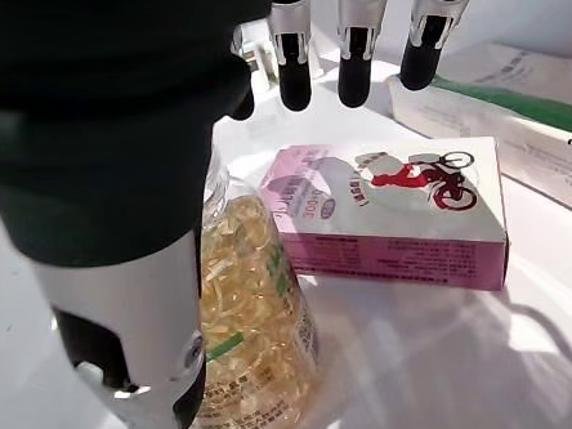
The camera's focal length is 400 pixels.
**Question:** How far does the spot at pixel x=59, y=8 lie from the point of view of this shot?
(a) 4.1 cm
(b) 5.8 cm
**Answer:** a

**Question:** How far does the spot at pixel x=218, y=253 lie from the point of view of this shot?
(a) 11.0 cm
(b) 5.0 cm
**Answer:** a

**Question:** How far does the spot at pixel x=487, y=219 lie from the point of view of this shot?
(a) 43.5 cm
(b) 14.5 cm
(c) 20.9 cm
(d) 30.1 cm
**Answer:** b

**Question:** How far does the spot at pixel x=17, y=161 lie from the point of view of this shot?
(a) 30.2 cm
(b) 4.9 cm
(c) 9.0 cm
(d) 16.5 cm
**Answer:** b

